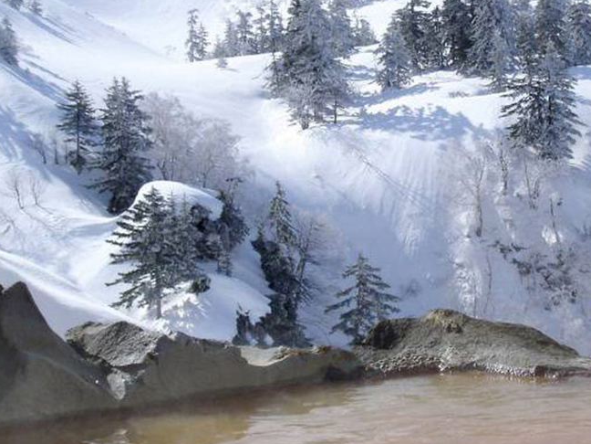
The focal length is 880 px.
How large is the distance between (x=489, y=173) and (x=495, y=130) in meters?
3.91

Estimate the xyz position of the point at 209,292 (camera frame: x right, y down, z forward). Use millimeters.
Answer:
(-3412, 2818, 35464)

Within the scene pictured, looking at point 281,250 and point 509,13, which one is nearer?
point 281,250

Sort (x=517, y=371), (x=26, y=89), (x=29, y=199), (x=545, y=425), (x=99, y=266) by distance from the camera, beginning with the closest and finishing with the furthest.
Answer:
(x=545, y=425) → (x=517, y=371) → (x=99, y=266) → (x=29, y=199) → (x=26, y=89)

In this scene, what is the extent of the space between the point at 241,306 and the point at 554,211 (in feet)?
71.0

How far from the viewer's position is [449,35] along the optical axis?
238ft

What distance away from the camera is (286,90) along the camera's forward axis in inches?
2555

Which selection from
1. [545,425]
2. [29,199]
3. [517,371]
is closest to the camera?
[545,425]

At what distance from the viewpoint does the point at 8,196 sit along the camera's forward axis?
4968cm

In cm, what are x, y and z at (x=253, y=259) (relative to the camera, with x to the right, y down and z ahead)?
(-216, 195, 4575)

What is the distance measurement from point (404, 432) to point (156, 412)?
2435 millimetres

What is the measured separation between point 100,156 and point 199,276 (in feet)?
63.6

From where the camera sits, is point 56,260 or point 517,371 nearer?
point 517,371

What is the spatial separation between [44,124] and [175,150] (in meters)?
9.53

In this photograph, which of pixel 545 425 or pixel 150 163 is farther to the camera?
pixel 150 163

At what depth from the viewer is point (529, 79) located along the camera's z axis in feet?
170

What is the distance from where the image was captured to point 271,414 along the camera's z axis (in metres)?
7.36

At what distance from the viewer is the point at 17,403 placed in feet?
22.9

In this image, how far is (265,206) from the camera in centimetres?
5258

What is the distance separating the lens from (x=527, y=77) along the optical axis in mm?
52946

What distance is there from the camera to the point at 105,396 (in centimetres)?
754

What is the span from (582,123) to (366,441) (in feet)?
167

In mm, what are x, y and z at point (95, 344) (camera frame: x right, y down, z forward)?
(-1849, 1139, 8335)
